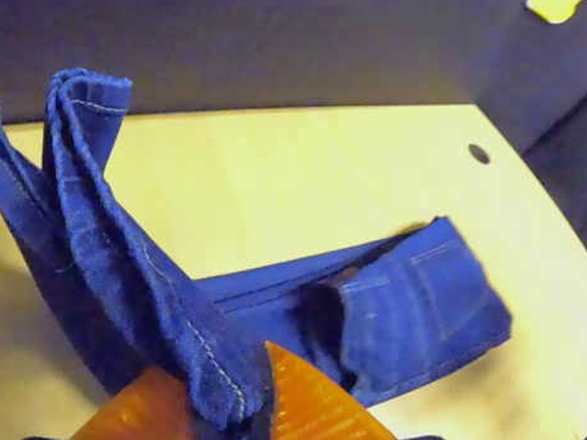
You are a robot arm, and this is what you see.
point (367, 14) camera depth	35.0 centimetres
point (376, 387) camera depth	37.6 centimetres
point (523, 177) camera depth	71.9 centimetres
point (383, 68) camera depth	47.5 centimetres
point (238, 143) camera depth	50.6 centimetres
